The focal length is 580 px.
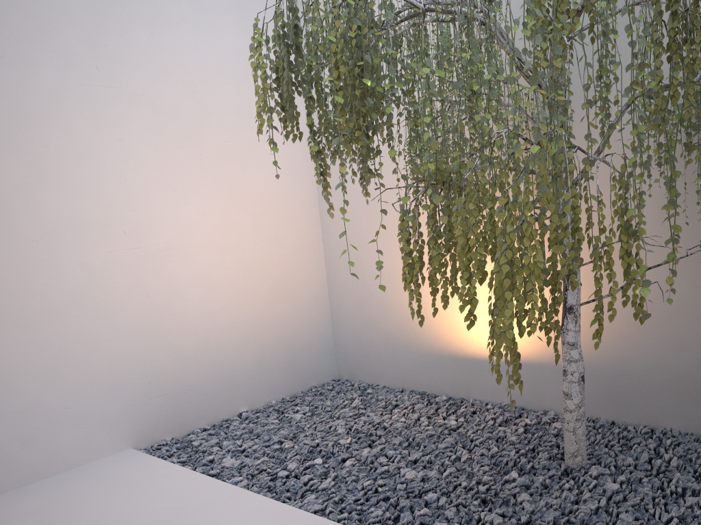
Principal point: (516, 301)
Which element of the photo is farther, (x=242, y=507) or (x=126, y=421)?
(x=126, y=421)

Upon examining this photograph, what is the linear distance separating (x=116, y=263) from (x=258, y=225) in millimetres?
898

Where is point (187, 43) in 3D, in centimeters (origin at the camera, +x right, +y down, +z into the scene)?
(-198, -155, 345)

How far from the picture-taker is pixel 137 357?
3296 mm

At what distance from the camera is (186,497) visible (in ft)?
8.64

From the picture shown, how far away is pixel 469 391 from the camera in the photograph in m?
3.78

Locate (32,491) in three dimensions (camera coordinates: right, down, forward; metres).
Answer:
(-2.34, 0.93, 2.83)

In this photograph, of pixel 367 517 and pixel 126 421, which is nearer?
pixel 367 517

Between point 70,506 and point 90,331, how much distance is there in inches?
37.1

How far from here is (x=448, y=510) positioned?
2.38 m

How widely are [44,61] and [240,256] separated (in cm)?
140

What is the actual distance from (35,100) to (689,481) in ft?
12.0

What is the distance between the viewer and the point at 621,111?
6.88 feet

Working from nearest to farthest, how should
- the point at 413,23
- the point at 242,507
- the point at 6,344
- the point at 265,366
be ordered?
the point at 413,23
the point at 242,507
the point at 6,344
the point at 265,366

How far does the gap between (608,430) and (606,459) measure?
41 cm

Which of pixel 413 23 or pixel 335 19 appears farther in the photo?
pixel 413 23

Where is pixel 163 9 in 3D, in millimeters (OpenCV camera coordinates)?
(-2051, -1690, 3332)

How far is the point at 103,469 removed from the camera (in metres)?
3.03

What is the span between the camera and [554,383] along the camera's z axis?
341cm

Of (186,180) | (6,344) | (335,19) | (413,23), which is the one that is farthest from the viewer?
(186,180)

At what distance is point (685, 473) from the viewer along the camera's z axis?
2560 mm

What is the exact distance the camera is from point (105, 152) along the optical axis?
3120mm

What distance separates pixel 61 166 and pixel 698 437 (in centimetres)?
357
